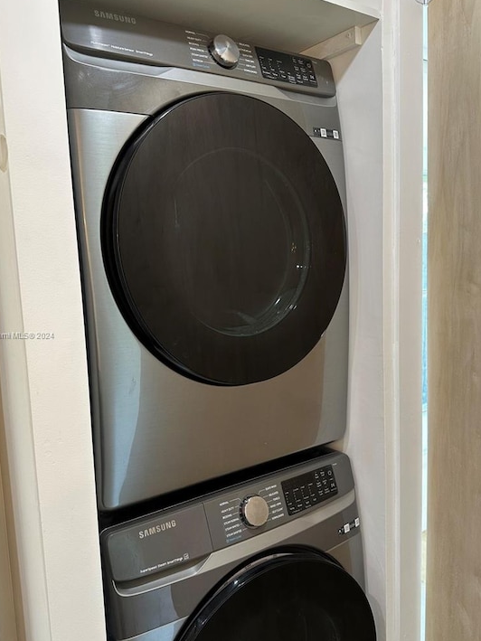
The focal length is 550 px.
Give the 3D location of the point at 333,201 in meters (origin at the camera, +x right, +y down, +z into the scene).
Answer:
(0.20, -0.25, 1.19)

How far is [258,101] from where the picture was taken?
3.49 ft

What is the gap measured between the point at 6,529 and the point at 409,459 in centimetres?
92

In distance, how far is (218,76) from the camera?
1052mm

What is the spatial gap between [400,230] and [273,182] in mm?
312

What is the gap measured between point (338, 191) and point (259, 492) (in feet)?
2.21

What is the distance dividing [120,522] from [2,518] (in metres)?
0.39

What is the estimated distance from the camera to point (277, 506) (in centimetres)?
113

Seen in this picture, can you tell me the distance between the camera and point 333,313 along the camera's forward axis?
47.2 inches

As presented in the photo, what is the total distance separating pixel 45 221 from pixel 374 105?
769mm

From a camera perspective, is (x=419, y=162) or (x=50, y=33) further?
(x=419, y=162)

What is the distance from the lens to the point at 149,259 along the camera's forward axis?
0.93 metres

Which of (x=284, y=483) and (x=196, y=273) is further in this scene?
(x=284, y=483)

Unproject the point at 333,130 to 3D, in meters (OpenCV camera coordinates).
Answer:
(0.20, -0.42, 1.24)

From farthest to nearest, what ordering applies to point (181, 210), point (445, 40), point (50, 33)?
point (445, 40) → point (181, 210) → point (50, 33)

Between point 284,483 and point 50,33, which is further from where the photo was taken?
point 284,483

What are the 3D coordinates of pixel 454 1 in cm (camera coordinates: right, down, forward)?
(42, -63, 112)

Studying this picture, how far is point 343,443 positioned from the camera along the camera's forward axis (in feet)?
4.38

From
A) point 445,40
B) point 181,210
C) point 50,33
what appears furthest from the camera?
point 445,40

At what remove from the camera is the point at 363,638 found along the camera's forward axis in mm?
1193

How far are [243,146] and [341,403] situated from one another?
618 millimetres

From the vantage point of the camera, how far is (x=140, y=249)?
913 millimetres

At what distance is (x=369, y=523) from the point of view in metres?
1.28
